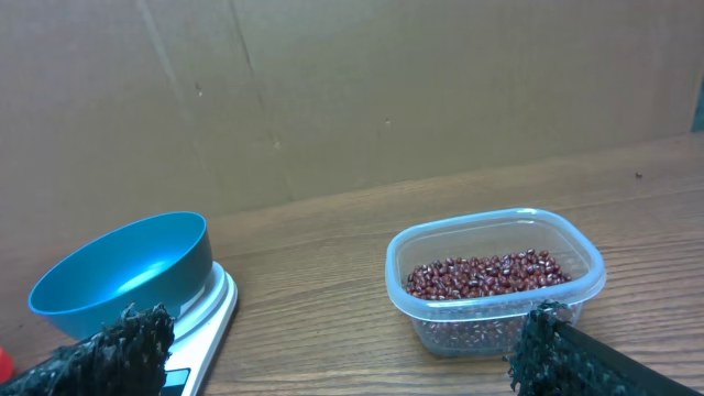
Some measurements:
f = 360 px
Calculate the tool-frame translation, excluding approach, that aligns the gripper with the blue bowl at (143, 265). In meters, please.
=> left 0.252 m, down 0.186 m
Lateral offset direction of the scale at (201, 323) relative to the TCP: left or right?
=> left
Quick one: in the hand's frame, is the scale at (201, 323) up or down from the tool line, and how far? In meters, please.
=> down 0.194 m
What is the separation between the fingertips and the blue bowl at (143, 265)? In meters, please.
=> 0.424 m
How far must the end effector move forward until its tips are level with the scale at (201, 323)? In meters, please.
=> 0.199 m
